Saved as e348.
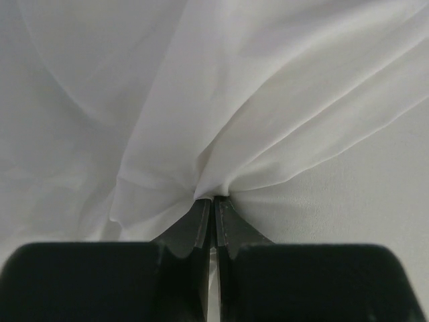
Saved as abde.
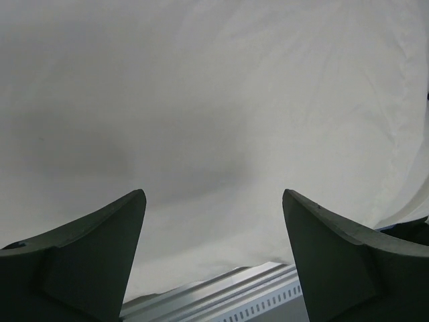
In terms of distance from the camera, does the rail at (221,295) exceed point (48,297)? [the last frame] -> yes
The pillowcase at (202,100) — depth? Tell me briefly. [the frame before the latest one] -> The depth is 18.2 centimeters.
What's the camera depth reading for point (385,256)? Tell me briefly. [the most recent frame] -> Looks like 6.1 centimeters.
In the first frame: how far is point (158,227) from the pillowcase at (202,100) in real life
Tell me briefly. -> About 10.1 centimeters.
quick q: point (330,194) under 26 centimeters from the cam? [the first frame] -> yes
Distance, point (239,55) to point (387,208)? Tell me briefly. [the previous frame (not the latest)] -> Roughly 15.8 centimeters.
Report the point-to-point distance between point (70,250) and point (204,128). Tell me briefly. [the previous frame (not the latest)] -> That's roughly 15.7 centimeters.
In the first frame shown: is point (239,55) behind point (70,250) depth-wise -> yes
